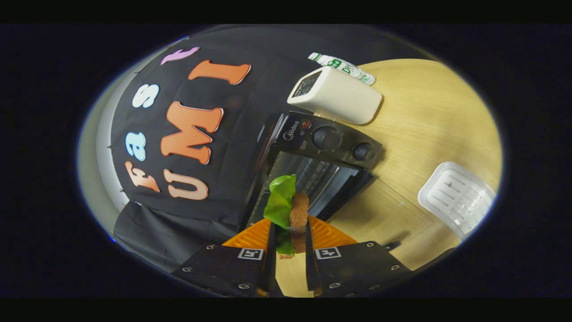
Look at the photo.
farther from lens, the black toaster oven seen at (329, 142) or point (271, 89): Point (271, 89).
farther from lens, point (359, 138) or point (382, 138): Point (382, 138).
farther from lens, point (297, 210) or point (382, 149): Point (382, 149).
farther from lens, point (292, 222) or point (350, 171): Point (350, 171).
